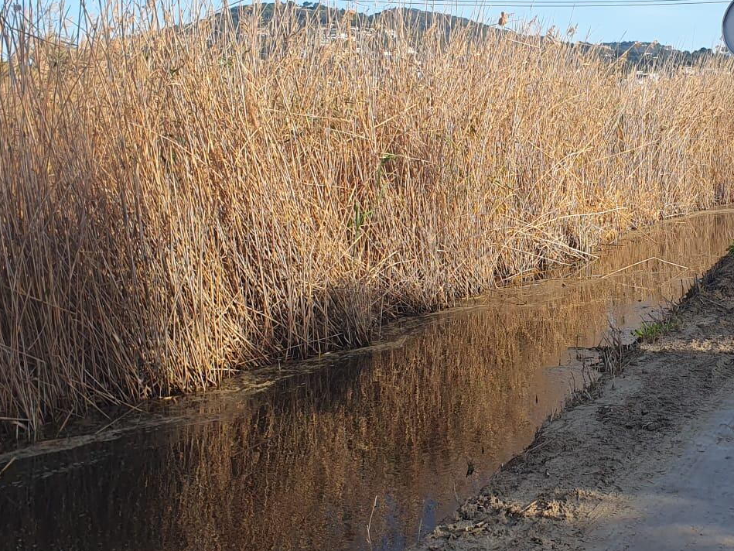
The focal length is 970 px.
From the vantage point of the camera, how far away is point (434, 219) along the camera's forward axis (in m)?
8.92

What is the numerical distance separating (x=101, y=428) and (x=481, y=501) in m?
2.78

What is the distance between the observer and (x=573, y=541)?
3.72 meters

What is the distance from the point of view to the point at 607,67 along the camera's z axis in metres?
13.2

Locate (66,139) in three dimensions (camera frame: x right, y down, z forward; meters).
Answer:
(-1.78, -0.83, 6.28)

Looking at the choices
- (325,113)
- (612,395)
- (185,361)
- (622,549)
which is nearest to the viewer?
(622,549)

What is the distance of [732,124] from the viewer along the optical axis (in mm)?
17186

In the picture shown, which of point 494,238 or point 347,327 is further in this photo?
point 494,238

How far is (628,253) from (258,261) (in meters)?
6.03

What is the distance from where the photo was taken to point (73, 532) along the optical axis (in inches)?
186

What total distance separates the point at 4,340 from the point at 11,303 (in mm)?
226

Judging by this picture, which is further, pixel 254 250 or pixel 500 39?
pixel 500 39

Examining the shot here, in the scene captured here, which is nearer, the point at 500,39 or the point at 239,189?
the point at 239,189

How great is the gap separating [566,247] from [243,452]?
6.05 meters

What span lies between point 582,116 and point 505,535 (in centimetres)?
852

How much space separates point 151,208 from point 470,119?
12.7 ft

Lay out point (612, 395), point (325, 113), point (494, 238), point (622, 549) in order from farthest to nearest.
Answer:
1. point (494, 238)
2. point (325, 113)
3. point (612, 395)
4. point (622, 549)

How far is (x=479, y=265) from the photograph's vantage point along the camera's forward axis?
950 centimetres

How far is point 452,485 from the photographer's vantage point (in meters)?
4.85

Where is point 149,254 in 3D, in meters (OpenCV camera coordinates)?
(-1.34, -0.13, 6.44)

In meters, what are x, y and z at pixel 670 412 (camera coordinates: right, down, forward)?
(1.65, 0.75, 5.14)

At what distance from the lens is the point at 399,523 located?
443 centimetres

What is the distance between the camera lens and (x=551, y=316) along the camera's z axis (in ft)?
28.1
